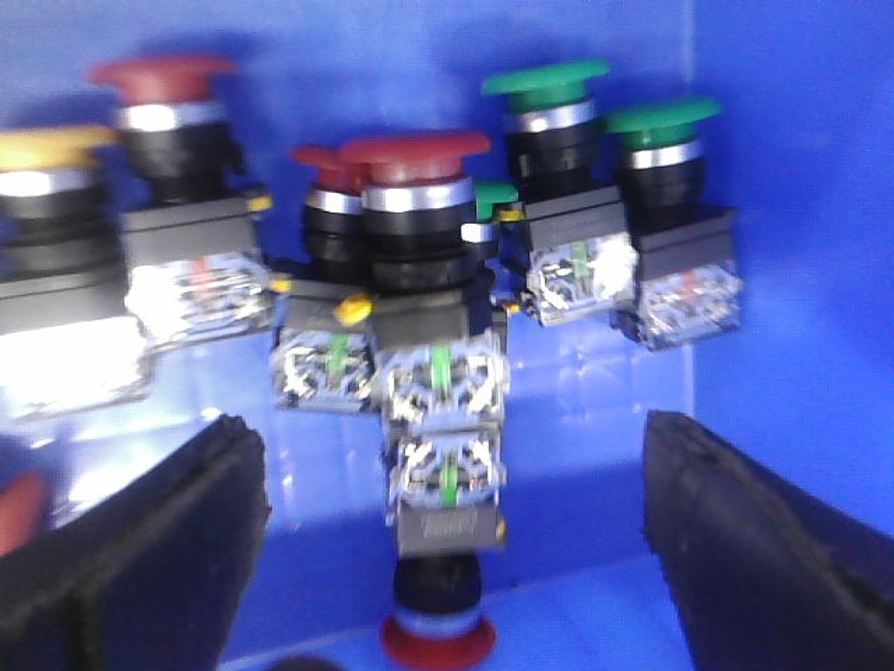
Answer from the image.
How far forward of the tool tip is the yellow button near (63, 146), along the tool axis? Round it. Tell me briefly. About 8 cm, forward only.
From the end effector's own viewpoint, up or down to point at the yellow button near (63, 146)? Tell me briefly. The gripper should go up.
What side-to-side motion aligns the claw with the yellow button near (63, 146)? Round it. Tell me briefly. About 9 cm to the left.
